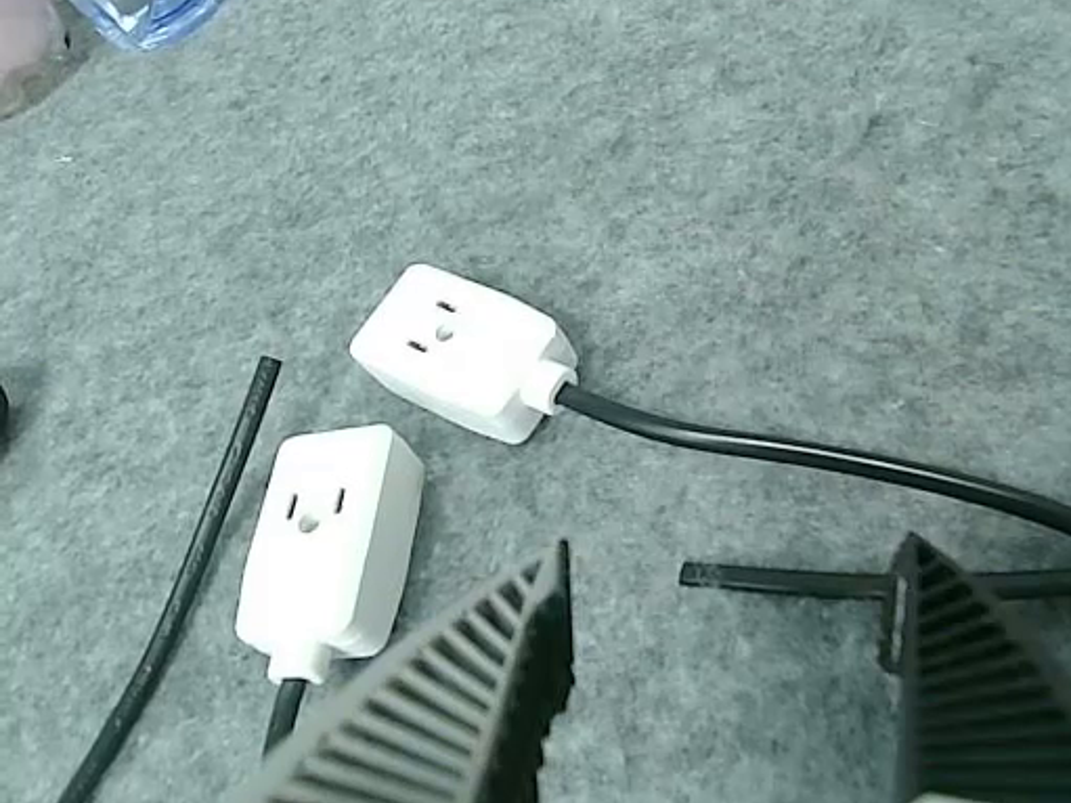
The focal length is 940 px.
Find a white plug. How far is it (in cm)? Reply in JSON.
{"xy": [328, 560], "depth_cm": 20.4}
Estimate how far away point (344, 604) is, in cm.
19.9
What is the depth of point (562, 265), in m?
0.25
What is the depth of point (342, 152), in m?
0.30
